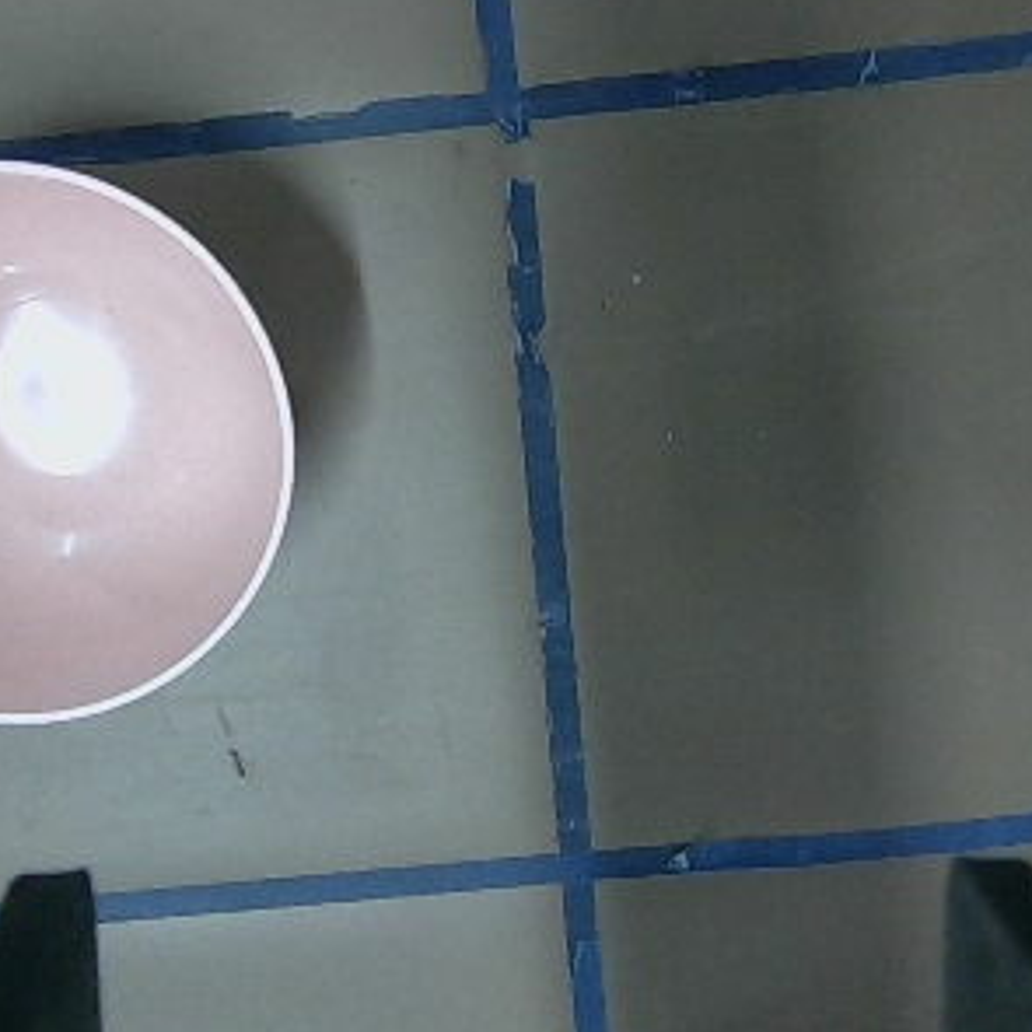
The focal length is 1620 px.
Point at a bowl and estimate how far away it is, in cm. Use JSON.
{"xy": [8, 414], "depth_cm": 48.1}
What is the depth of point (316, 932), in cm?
51.2
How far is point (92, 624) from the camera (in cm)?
46.0
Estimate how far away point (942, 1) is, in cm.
46.1
